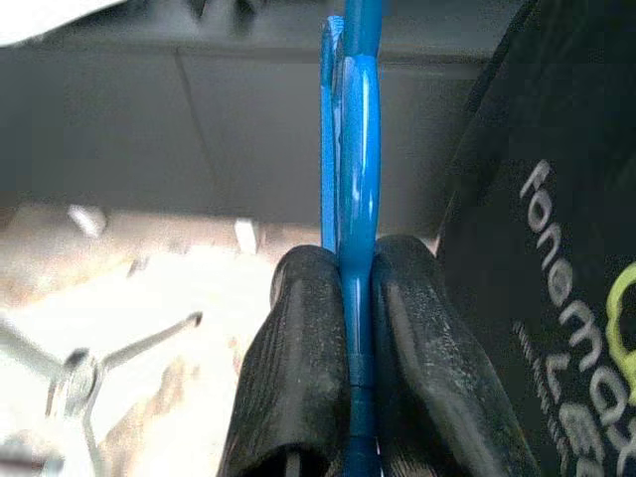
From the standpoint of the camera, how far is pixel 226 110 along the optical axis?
20.84 inches

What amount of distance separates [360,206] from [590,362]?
0.22 m

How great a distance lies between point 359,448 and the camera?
2.78 inches

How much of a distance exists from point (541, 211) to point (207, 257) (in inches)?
31.87

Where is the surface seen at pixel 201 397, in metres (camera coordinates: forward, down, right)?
(0.780, 0.306, -0.232)

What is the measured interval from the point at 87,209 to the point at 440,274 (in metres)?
0.84

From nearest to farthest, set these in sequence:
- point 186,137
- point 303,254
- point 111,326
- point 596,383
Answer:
point 303,254
point 596,383
point 186,137
point 111,326

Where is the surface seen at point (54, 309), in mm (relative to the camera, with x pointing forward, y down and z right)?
(893, 157, -592)

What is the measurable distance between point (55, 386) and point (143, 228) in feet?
2.07

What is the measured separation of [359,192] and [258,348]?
36mm

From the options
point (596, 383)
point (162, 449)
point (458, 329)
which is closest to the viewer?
point (458, 329)

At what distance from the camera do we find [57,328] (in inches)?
34.15

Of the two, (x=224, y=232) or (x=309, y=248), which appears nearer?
(x=309, y=248)

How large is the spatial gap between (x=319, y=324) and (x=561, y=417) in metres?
0.25

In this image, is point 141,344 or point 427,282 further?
point 141,344

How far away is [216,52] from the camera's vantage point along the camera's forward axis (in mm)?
463

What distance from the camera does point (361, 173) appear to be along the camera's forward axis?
0.08m

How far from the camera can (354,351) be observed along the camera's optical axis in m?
0.08

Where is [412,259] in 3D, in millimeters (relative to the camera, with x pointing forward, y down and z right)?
(78, 4, 18)

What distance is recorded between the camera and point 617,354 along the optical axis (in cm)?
20.7

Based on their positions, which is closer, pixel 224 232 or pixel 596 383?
pixel 596 383

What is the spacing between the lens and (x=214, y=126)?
1.829 ft

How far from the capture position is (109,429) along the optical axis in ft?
2.46
